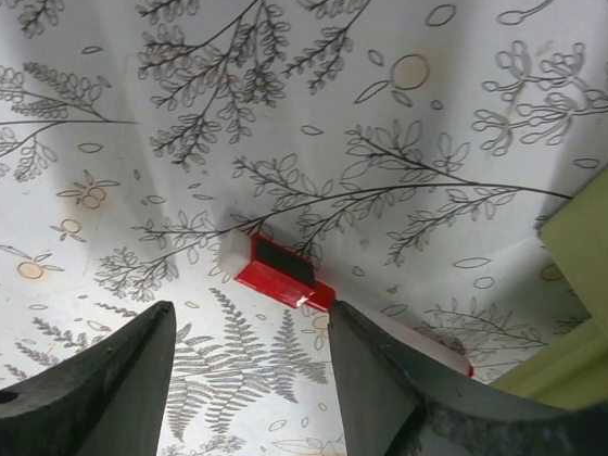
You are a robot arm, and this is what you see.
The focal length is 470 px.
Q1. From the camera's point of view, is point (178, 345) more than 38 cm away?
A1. nope

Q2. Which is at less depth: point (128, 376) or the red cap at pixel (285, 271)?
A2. point (128, 376)

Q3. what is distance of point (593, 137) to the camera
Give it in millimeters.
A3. 134 mm

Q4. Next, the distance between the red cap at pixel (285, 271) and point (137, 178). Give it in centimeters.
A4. 5 cm

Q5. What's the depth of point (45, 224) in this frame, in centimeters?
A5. 14 cm

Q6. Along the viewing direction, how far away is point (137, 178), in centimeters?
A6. 13 cm

